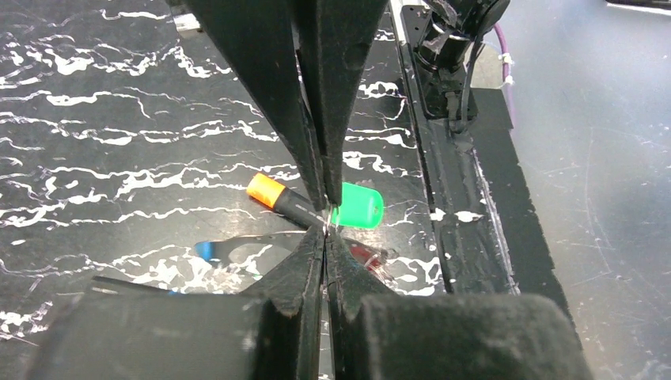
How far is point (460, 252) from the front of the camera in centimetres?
36.2

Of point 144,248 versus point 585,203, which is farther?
point 585,203

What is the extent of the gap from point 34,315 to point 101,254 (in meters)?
0.070

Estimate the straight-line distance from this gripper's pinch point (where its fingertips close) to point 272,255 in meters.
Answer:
0.202

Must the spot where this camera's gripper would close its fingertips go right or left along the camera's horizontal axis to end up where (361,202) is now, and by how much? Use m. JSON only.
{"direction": "right", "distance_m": 0.019}

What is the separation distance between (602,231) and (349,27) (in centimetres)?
43.8

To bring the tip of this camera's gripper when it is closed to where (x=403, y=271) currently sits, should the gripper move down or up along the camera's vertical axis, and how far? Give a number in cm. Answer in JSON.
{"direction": "down", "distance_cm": 6.1}

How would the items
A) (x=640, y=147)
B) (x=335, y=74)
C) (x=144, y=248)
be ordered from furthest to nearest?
(x=640, y=147), (x=144, y=248), (x=335, y=74)

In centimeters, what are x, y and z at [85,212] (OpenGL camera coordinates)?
(-24.4, -1.9, -33.8)

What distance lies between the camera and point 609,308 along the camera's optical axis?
0.351 m

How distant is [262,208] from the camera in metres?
0.358

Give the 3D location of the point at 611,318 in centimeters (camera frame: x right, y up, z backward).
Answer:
(29.0, -12.9, -34.7)

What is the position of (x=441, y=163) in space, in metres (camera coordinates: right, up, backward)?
(0.132, 0.035, -0.404)

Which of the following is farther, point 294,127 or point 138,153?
point 138,153

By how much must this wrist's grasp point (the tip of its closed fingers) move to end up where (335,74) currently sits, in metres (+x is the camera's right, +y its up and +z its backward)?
(0.004, 0.053, 0.047)

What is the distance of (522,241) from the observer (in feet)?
1.220

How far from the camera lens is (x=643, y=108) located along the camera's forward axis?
47.4 centimetres

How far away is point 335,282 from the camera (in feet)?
0.288

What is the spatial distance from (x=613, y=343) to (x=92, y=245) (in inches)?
20.52

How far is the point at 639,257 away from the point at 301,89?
459 mm

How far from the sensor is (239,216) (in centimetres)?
35.2

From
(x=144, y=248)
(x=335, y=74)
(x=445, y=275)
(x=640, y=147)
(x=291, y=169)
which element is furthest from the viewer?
(x=640, y=147)

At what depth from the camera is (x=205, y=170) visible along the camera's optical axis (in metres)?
0.369

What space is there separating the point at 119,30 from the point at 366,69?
325mm

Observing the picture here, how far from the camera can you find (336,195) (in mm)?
151

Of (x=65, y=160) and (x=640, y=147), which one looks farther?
(x=640, y=147)

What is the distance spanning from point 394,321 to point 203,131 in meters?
0.396
